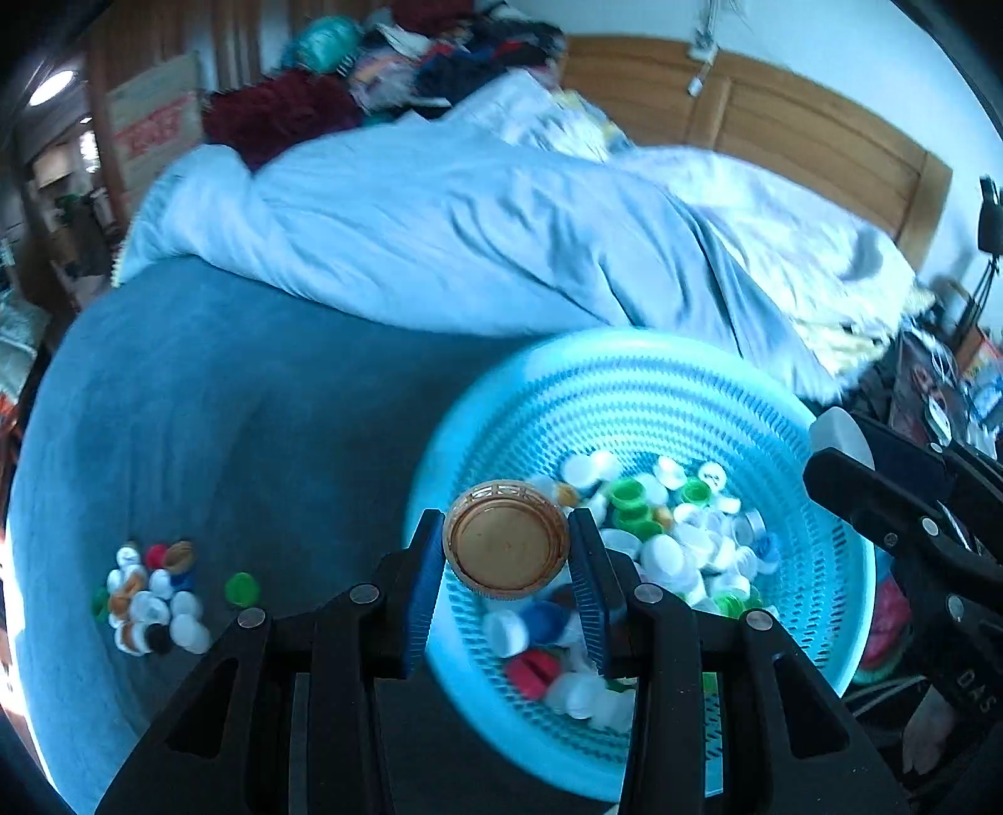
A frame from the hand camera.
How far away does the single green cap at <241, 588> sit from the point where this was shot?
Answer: 25.2 centimeters.
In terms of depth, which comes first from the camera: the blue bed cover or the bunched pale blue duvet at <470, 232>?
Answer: The blue bed cover.
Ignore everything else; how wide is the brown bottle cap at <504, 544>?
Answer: 3.8 centimeters.
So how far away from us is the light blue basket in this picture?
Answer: 33.4 centimeters.
